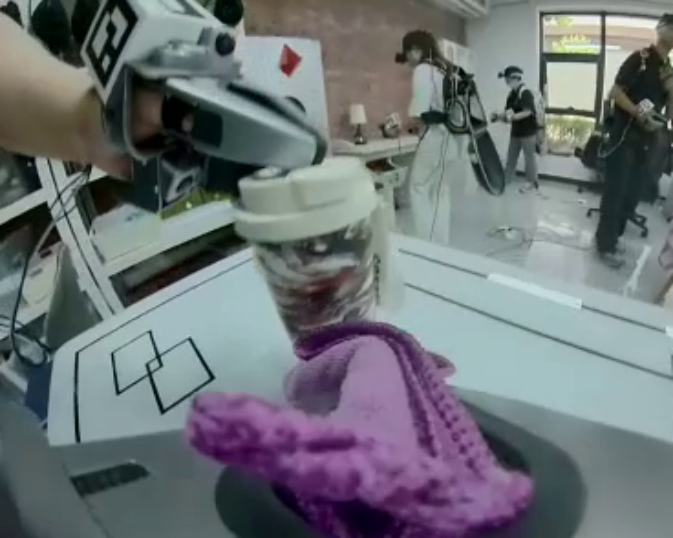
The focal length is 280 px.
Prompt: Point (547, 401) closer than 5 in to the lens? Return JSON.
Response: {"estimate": false}

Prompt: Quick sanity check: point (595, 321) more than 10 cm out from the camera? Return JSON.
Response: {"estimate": true}

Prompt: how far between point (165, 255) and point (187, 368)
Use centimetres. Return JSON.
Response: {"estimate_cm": 216.3}

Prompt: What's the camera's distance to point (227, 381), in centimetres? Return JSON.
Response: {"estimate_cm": 29.8}

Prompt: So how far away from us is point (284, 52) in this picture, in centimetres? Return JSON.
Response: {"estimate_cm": 147.4}

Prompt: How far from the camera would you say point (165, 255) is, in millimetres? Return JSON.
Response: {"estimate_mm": 2129}

